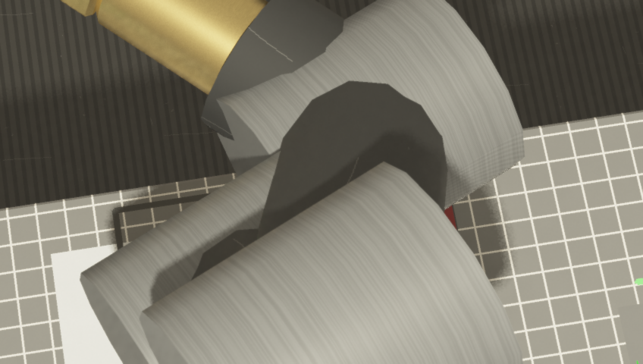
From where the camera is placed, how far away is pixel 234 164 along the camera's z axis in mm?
1112

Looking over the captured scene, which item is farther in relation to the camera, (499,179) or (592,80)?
(592,80)

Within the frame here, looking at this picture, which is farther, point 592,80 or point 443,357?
point 592,80

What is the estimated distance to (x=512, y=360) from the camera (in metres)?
0.86

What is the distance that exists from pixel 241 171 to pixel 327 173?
168 millimetres

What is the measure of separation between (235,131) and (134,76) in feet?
4.05

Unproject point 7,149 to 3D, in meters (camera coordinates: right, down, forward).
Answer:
(-0.317, -0.033, 2.258)

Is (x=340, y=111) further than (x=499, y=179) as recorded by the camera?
No

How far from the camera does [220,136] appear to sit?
43.49 inches

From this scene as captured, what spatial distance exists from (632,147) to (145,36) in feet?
1.00

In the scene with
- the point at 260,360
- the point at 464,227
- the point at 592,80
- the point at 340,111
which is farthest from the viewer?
the point at 592,80

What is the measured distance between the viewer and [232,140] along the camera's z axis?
3.555ft

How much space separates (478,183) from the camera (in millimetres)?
1073

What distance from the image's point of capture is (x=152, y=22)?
1075 mm

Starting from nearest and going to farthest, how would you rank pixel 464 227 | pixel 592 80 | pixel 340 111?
pixel 340 111 → pixel 464 227 → pixel 592 80

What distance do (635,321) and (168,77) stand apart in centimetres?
115.1

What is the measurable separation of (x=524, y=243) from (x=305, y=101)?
227 mm

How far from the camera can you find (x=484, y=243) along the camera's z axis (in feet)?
3.99

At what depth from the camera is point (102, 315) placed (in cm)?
100.9

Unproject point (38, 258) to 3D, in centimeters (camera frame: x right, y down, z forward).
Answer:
(-15.4, 4.2, 121.2)

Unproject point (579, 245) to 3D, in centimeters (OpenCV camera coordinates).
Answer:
(14.0, 3.4, 121.5)

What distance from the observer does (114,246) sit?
1.22m

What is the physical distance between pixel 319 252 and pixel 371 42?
223 millimetres
